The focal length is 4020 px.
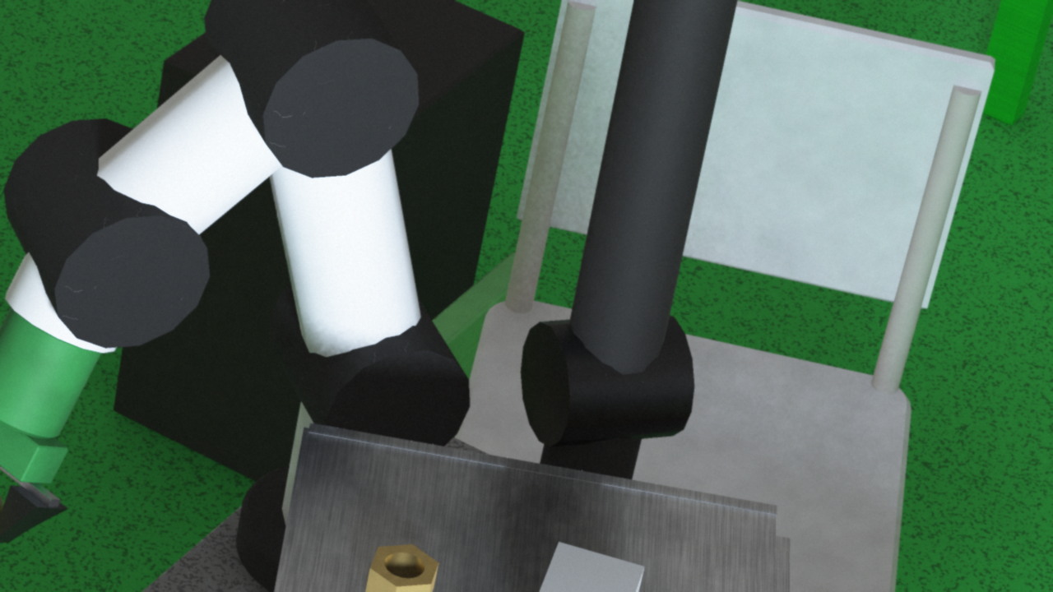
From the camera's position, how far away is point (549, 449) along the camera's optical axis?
285.3 centimetres

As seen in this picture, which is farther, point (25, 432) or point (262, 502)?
point (262, 502)

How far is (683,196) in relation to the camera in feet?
8.933

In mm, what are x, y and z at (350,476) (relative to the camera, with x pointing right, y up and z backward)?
(-111, -114, -2546)

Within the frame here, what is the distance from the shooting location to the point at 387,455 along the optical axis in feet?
8.435

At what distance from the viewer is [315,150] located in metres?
2.630

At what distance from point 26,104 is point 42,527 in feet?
2.803

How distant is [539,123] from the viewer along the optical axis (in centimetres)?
395.8

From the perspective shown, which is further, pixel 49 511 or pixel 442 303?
pixel 442 303

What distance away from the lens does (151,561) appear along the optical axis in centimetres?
437.3

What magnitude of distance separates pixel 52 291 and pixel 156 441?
6.188 feet

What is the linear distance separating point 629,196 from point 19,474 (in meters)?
0.455

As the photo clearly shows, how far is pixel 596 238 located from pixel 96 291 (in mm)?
343

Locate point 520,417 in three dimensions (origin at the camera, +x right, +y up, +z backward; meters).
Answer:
(-0.006, -0.118, -3.922)

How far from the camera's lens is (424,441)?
2.823 metres

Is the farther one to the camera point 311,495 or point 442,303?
point 442,303

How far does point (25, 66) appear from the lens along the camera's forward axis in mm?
5150
